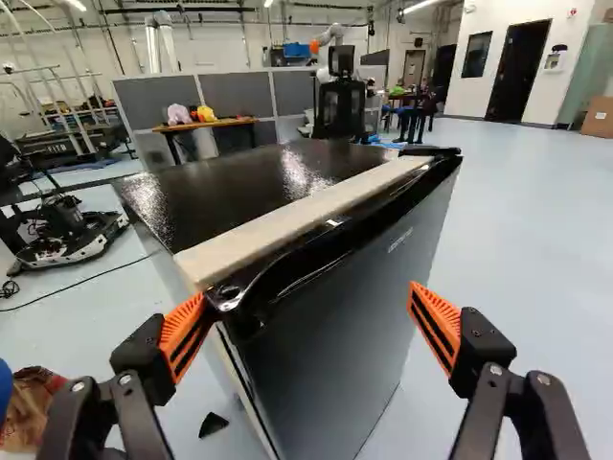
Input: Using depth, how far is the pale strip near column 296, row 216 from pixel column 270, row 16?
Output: Measured in 3D, the distance from the pale strip near column 296, row 216 to pixel column 270, row 16 is 7.0 metres.
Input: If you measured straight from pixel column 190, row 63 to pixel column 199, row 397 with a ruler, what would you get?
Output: The real-world distance between pixel column 190, row 63 and pixel column 199, row 397 is approximately 6.4 metres.
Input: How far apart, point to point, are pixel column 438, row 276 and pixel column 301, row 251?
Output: The real-world distance between pixel column 438, row 276 and pixel column 301, row 251 is approximately 1.3 metres.
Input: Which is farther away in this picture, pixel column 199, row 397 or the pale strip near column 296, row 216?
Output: Of the two, pixel column 199, row 397 and the pale strip near column 296, row 216, the farther is pixel column 199, row 397.
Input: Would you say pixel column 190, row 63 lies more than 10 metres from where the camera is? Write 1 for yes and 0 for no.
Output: 0
